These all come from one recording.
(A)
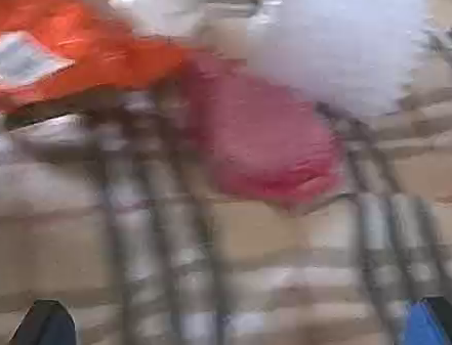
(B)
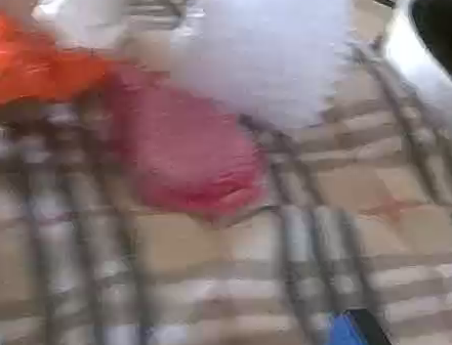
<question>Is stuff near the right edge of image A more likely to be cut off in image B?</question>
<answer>No</answer>
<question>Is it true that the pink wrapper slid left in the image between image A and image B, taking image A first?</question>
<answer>Yes</answer>
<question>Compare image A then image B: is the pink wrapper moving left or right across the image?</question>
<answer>Left</answer>
